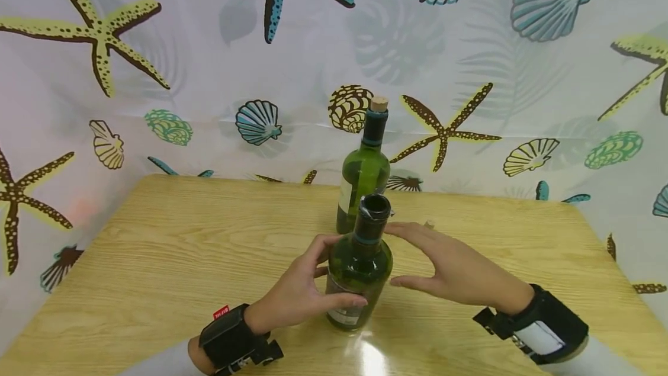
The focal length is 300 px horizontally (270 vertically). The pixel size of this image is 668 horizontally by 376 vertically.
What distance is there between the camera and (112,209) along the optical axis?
1.944 feet

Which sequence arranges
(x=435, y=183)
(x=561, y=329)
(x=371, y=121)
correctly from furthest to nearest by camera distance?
(x=435, y=183) → (x=371, y=121) → (x=561, y=329)

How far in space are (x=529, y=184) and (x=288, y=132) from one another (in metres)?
0.532

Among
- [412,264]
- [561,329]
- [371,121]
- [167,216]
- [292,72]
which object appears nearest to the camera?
[561,329]

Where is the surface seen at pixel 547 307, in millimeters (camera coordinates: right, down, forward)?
(208, 129, 289)

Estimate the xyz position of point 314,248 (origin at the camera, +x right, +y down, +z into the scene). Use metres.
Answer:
(-0.023, 0.080, 0.357)

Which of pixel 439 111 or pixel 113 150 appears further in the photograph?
pixel 113 150

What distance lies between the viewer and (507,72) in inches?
17.84

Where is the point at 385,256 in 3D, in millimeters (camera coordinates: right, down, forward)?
(58, 87, 339)

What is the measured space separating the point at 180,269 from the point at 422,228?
0.421m

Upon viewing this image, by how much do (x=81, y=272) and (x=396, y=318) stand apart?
53.6cm

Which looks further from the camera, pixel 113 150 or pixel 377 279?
pixel 113 150

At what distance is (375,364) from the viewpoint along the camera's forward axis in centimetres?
42.3

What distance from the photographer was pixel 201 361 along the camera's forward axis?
1.043ft

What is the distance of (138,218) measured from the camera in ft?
1.956

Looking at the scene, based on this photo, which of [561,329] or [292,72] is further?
[292,72]

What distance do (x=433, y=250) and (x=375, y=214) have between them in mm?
125

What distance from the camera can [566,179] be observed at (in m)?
0.636

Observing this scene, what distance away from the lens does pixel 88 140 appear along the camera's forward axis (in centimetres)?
50.3

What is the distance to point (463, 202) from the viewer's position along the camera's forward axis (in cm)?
68.3

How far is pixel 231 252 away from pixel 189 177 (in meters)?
0.261

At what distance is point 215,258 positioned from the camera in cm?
53.6

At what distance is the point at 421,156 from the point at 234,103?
36.6 cm
